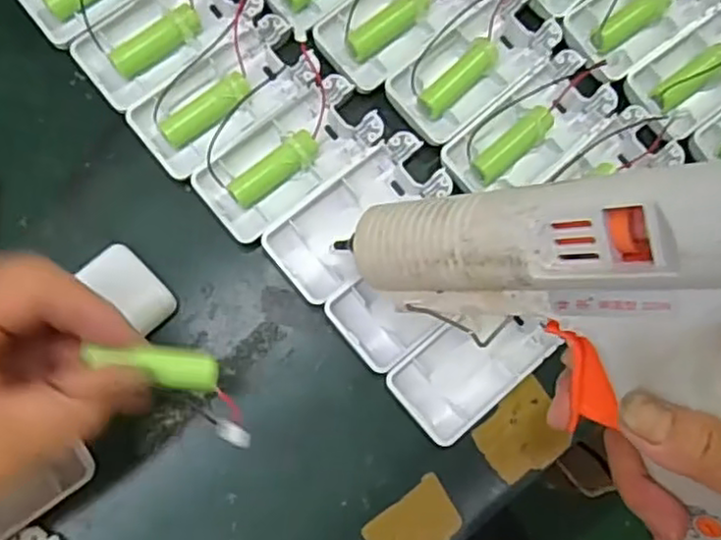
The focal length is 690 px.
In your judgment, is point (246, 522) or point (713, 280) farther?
point (246, 522)

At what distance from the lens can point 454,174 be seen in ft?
1.142

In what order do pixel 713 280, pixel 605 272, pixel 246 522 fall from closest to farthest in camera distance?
pixel 713 280
pixel 605 272
pixel 246 522

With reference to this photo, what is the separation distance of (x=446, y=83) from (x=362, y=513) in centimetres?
21.9

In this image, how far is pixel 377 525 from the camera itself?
0.328 m

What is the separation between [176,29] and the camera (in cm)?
35.3

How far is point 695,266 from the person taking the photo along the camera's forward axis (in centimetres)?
20.7

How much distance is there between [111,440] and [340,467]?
11.0cm

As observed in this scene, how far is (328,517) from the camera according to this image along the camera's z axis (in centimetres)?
32.5

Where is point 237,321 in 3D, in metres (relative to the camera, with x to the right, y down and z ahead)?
(-0.062, 0.026, 0.342)

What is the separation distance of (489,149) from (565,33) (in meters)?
0.076

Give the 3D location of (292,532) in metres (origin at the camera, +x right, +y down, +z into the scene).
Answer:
(-0.033, 0.126, 0.323)

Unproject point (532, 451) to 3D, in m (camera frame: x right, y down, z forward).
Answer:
(0.085, 0.090, 0.337)

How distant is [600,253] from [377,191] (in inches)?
5.77

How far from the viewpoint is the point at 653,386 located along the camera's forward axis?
24.3cm

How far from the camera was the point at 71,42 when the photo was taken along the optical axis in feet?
1.134

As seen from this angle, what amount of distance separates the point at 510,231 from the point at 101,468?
0.716ft

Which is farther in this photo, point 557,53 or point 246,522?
point 557,53

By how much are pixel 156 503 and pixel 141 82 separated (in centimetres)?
21.2

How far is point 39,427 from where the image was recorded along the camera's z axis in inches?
8.80

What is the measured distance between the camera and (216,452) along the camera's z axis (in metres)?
0.331

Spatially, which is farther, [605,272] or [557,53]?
[557,53]

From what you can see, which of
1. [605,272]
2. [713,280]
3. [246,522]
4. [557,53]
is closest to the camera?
[713,280]
